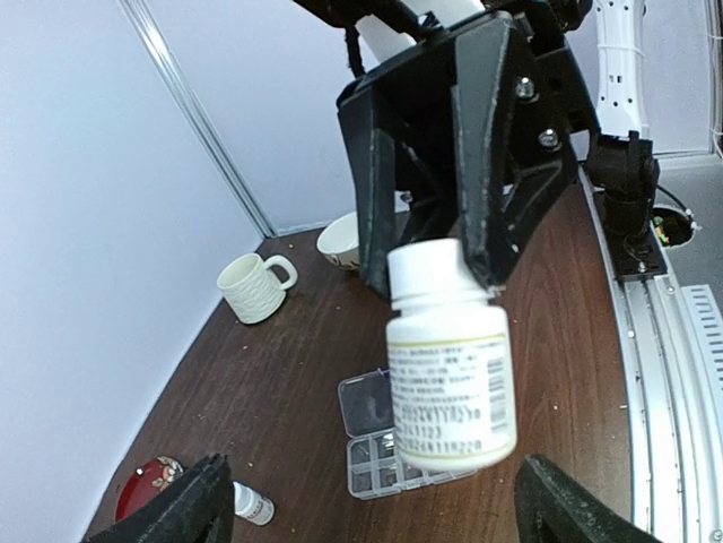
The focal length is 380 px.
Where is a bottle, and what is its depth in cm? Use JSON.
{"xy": [450, 373], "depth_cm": 8.6}
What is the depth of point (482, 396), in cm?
8.5
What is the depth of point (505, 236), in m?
0.093
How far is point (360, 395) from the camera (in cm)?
43.8
